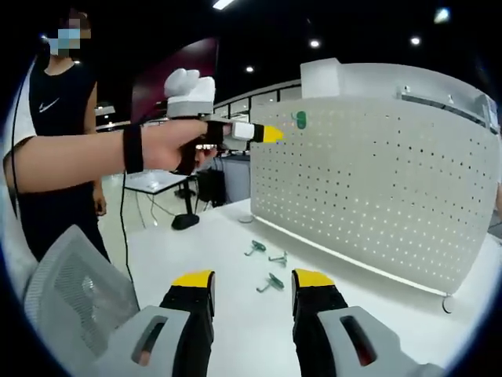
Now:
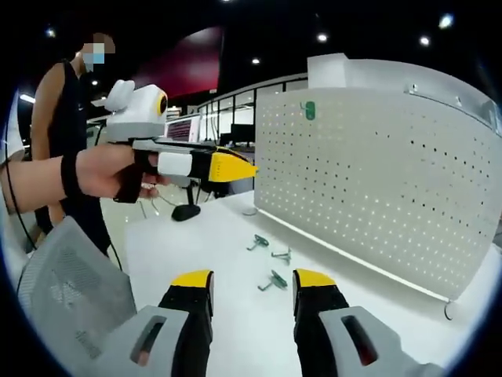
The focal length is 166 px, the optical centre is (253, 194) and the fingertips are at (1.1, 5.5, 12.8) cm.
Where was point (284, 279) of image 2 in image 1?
[281, 281]
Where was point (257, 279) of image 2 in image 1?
[255, 281]
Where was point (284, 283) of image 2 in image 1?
[281, 284]
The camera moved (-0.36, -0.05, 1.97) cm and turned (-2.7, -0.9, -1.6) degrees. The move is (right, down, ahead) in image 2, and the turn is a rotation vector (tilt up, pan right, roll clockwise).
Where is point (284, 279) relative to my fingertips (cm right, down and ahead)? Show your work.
In image 1: (281, 281)
Lens distortion: too large to triangulate
Depth by eye ≈ 28.5 cm
Right of the camera ≈ 5.9 cm
Down from the camera ≈ 16.4 cm
Offset = (right, down, depth) − fingertips = (5.9, 16.4, 28.5) − (1.1, 5.5, 12.8) = (4.8, 10.9, 15.7) cm
Is that point where the fingertips would close? no
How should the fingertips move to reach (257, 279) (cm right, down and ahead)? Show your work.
In image 1: (255, 281)
Lens distortion: small
Corrected for the turn = (255, 281) rotated by (2.7, 0.9, 1.6) degrees = (255, 271)
Disparity in y = 271 − 279 = -8 px, too small to triangulate
Depth by eye ≈ 28.6 cm
Right of the camera ≈ 0.7 cm
Down from the camera ≈ 16.1 cm
Offset = (right, down, depth) − fingertips = (0.7, 16.1, 28.6) − (1.1, 5.5, 12.8) = (-0.4, 10.6, 15.8) cm
Is that point where the fingertips would close? no
